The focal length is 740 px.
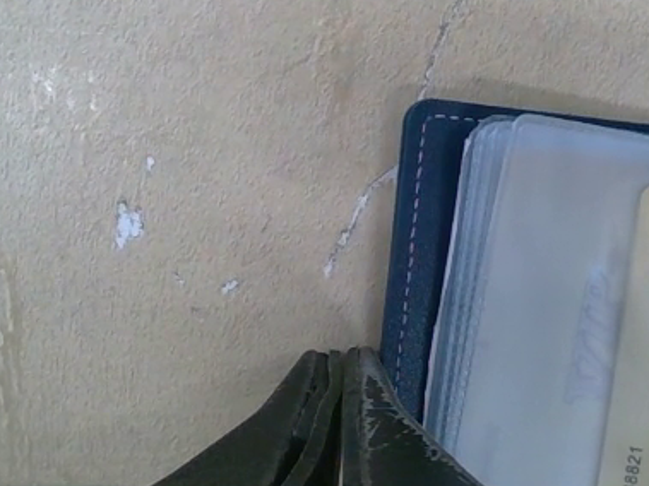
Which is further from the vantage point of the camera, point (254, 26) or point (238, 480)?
point (254, 26)

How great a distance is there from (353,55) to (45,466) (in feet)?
0.334

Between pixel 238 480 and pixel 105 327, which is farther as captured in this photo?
pixel 105 327

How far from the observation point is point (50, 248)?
0.471 ft

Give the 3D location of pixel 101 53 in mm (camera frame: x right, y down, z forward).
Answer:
(-41, -35, 139)

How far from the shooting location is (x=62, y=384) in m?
0.148

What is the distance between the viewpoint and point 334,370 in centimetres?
13.3

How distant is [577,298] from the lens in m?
0.145

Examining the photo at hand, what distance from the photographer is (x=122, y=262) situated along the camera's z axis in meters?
0.145

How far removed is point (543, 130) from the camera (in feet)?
0.452

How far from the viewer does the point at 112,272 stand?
0.478 feet

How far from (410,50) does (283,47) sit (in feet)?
0.081

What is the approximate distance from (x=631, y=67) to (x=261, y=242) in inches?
3.34

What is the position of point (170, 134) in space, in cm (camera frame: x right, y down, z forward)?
(-2.9, -2.1, 14.2)

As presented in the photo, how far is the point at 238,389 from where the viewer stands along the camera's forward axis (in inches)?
6.00

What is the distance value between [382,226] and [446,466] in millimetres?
70

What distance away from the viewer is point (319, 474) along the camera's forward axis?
0.310 feet

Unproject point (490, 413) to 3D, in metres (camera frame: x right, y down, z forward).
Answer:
(0.034, 0.035, 0.148)
